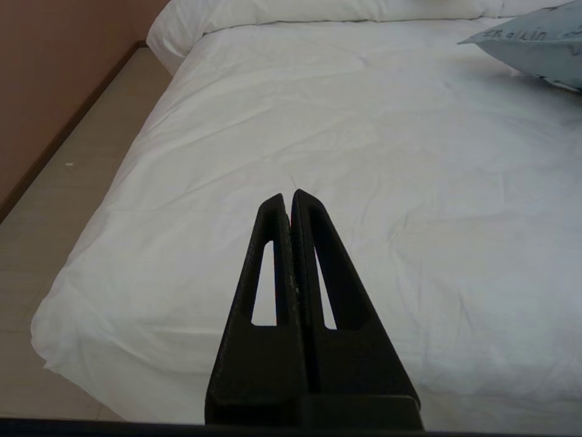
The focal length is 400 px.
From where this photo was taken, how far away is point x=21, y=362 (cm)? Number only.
88.1
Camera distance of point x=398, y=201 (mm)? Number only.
509
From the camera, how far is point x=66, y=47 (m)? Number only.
1.608
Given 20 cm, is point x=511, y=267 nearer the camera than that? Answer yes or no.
no
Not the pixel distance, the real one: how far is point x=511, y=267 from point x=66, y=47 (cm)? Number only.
185.2
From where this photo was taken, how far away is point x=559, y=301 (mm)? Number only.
414
